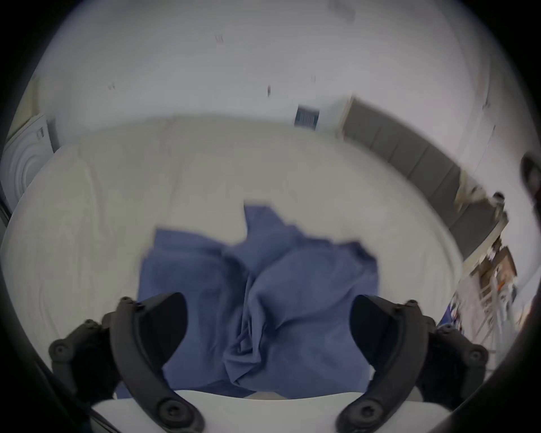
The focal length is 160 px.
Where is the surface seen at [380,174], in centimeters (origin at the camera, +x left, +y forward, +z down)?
(-53.3, 64.4, -20.9)

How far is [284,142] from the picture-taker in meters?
0.610

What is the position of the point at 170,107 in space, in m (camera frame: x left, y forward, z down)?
(0.576, 0.656, -0.628)

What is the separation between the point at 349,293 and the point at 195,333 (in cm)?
24.1

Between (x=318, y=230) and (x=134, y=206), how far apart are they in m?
0.377

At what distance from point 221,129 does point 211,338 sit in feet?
2.274

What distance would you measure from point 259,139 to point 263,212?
0.406m

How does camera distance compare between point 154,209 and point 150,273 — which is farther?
point 154,209

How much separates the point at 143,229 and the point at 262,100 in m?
0.957

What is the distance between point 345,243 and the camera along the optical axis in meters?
0.310

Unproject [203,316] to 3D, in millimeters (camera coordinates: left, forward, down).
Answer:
(85, 167, 125)

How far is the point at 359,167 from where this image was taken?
2.061 feet

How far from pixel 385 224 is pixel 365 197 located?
11.3cm

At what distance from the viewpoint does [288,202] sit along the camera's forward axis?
0.354 m

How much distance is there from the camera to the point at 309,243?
281 millimetres

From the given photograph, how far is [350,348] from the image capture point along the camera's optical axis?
6.64 inches

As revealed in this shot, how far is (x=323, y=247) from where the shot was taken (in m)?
0.271

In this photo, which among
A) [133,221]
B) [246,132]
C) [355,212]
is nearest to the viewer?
[133,221]

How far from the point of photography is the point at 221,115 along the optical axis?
31.52 inches

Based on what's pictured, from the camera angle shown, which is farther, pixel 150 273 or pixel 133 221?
pixel 133 221

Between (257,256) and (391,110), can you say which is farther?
(391,110)

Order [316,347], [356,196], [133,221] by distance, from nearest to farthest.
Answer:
[316,347], [133,221], [356,196]

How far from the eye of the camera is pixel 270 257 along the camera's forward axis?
0.247 metres
